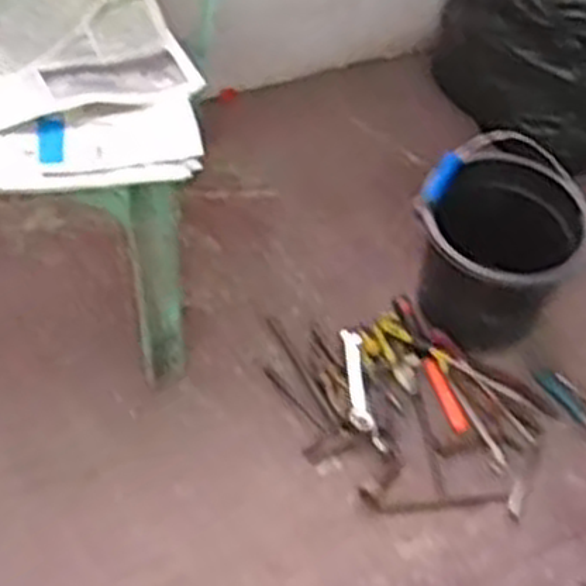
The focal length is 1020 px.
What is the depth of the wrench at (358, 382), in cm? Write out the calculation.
Edges: (347, 329), (364, 433)
Physical size across the line of sight ≈ 16.3 cm
Size in pixels = sqrt((364 - 347)^2 + (433 - 329)^2) = 105 px
Distance = focal length * physical size / size in pixels = 1020 * 16.3 / 105 = 158.3 cm
